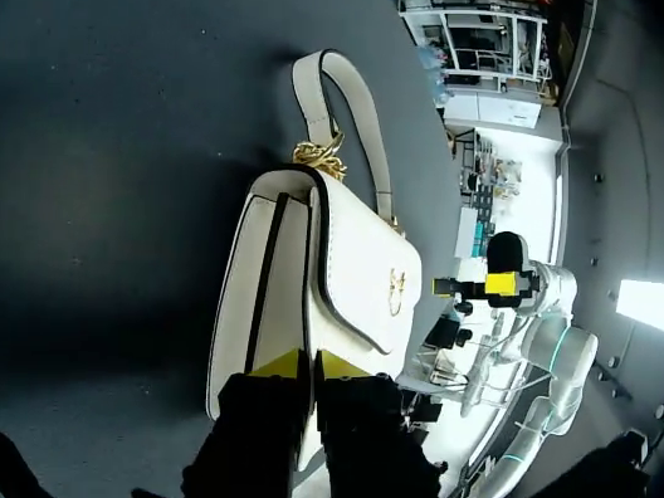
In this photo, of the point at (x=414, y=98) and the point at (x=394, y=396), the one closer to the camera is the point at (x=394, y=396).
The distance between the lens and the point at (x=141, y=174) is 3.1 inches.
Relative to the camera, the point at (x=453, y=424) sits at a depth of 156.4 inches.
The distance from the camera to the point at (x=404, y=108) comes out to 12.5 inches.
